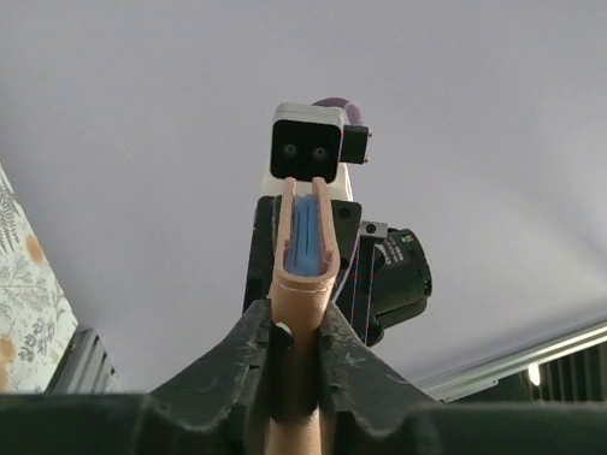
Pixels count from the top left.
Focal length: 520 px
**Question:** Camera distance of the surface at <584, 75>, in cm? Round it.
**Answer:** It's roughly 77 cm from the lens.

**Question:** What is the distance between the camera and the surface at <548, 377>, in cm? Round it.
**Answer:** The depth is 373 cm.

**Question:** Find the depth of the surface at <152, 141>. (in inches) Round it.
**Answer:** About 28 in from the camera.

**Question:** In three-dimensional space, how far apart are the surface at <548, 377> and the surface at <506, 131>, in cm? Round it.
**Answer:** Close to 353 cm.

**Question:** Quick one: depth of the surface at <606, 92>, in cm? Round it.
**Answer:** Depth: 78 cm.

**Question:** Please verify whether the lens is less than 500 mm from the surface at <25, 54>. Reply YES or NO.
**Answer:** NO.

